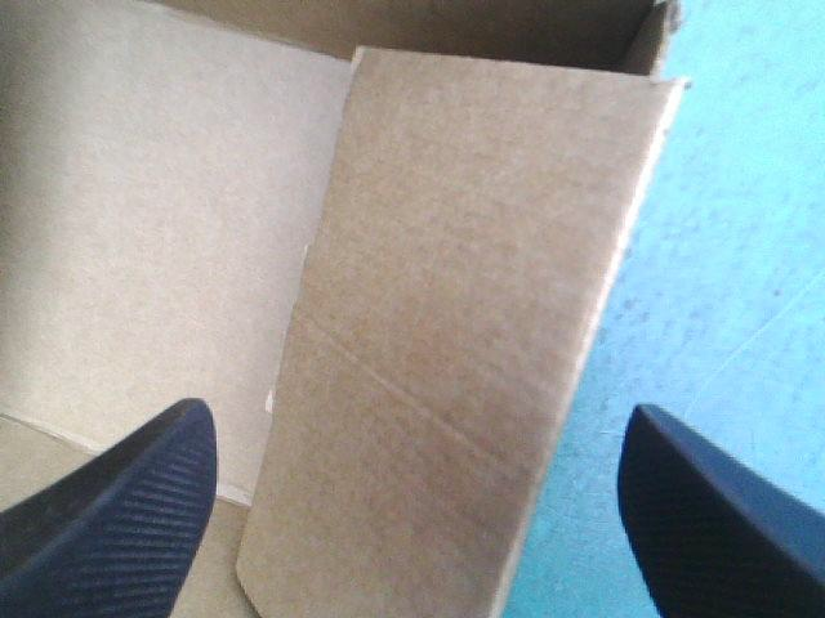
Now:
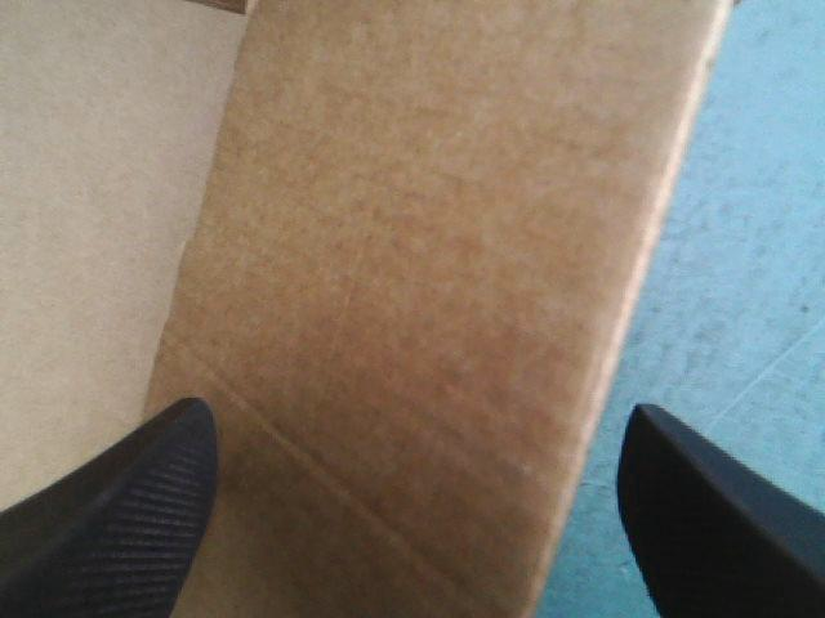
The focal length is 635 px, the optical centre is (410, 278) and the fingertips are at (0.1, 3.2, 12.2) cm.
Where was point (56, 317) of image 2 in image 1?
[187, 302]
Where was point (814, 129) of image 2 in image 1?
[782, 152]
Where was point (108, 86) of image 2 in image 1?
[223, 118]
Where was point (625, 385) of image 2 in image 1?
[636, 354]
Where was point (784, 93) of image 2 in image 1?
[760, 124]
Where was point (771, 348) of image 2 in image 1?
[751, 324]
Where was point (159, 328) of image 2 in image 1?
[279, 310]
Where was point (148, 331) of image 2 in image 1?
[259, 313]
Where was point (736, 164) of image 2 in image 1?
[722, 178]
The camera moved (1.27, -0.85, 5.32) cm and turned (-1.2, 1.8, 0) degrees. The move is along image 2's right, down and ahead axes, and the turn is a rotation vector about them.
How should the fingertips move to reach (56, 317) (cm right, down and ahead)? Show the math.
Same point in image 1: (187, 302)
Lens distortion: small
With the camera's turn undone = (187, 302) rotated by (1.2, -1.8, 0) degrees = (164, 289)
Parallax in x = 164 - 56 = 108 px
Pixels from centre = 164 - 410 = -246 px
Depth = (focal length * move right - pixels from centre * move ahead) / parallax = (635 * 1.27 - (-246) * 5.32) / 108 = (806.45 - (-1308.72)) / 108 = 2115.17 / 108 = 19.6 cm
Right of the camera = (x - centre x) * depth / focal length = (56 - 410) * 19.6 / 635 = -10.9 cm
Down from the camera = (y - centre y) * depth / focal length = (317 - 278) * 19.6 / 635 = 1.2 cm
From the fingertips = (right, down, depth) - fingertips = (-10.9, 1.2, 19.6) - (0.1, 3.2, 12.2) = (-11.0, -2.0, 7.4) cm
If I closed now, would that point be between the fingertips? no
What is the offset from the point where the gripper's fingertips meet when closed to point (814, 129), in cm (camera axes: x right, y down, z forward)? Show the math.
Same point in image 1: (782, 152)
Lens distortion: small
With the camera's turn undone = (782, 152) rotated by (1.2, -1.8, 0) degrees = (757, 140)
Parallax in x = 757 - 814 = -57 px
Pixels from centre = 757 - 410 = 347 px
Depth = (focal length * move right - pixels from centre * move ahead) / parallax = (635 * 1.27 - 347 * 5.32) / (-57) = (806.45 - 1846.04) / (-57) = -1039.59 / (-57) = 18.2 cm
Right of the camera ~ 11.4 cm
Down from the camera ~ -4.2 cm
From the fingertips = (right, down, depth) - fingertips = (11.4, -4.2, 18.2) - (0.1, 3.2, 12.2) = (11.3, -7.4, 6.0) cm
If I closed now, would that point be between the fingertips? no
